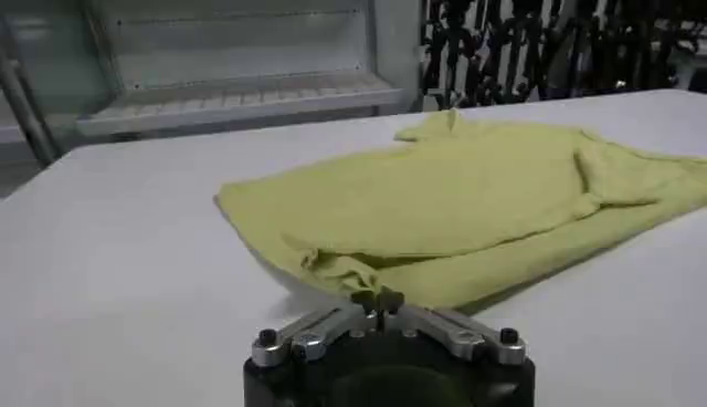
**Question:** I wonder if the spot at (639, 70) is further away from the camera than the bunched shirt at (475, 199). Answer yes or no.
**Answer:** yes

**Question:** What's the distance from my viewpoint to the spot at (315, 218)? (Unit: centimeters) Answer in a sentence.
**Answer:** The spot at (315, 218) sits 36.4 centimeters from the camera.

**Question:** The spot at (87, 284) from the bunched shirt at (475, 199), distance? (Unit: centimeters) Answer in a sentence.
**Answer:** The Euclidean distance from the spot at (87, 284) to the bunched shirt at (475, 199) measures 36.3 centimeters.

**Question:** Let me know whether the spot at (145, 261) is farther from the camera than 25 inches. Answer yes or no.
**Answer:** no

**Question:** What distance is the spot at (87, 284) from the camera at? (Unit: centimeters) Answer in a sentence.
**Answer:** Looking through the camera, the spot at (87, 284) is about 29.2 centimeters away.

